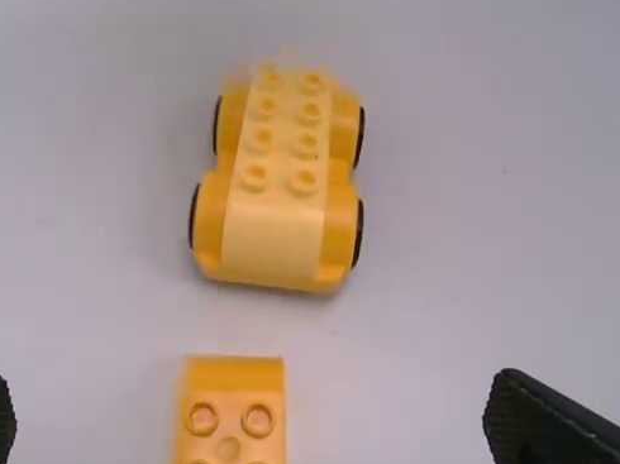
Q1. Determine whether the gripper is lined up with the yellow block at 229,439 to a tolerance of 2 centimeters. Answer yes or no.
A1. no

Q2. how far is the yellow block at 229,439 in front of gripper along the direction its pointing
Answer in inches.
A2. about 1.0 inches

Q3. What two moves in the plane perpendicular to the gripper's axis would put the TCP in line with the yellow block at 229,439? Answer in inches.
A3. 0.2 inches left, 1.6 inches down

